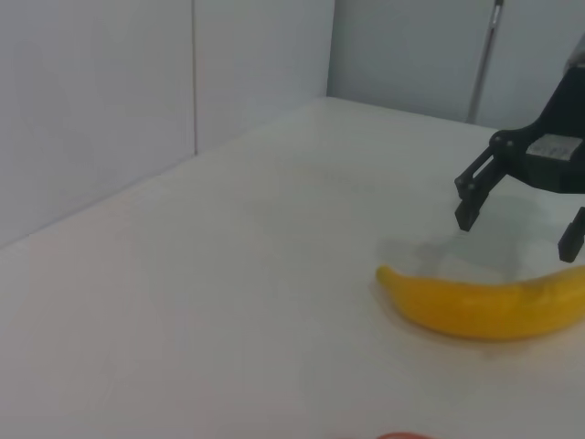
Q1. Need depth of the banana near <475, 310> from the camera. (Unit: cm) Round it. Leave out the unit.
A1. 38

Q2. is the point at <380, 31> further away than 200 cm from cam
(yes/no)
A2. No

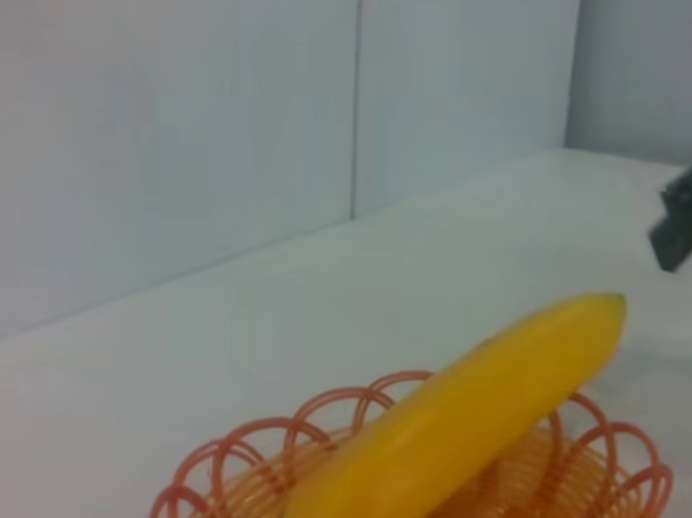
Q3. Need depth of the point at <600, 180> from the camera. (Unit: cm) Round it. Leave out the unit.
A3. 84

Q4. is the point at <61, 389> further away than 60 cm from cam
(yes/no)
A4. No

